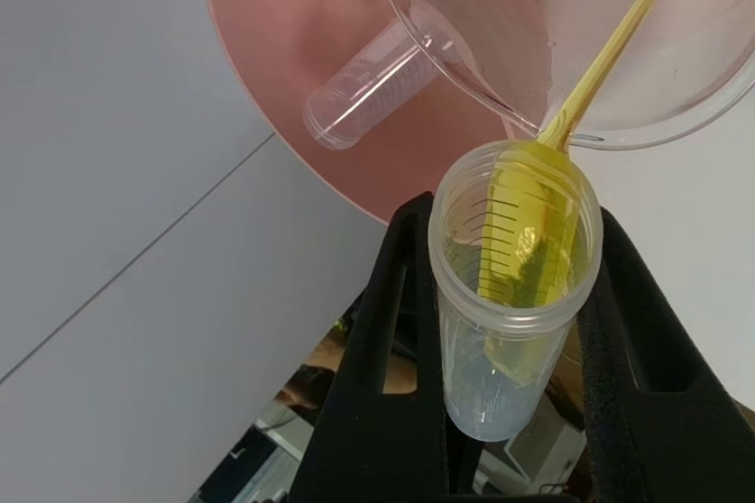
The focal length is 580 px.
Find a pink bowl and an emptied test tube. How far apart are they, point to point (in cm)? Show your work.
Pink bowl: pixel (299, 4), depth ≈ 25.8 cm
Emptied test tube: pixel (391, 69), depth ≈ 25.0 cm
Gap across the image ≈ 5.2 cm
Depth gap = 25.8 - 25.0 = 0.8 cm
Distance = √(gap across the image² + depth gap²) = √(5.2² + 0.8²) = 5.3 cm
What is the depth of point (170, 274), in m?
0.418
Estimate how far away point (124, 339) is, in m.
0.410
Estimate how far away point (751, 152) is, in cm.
23.2
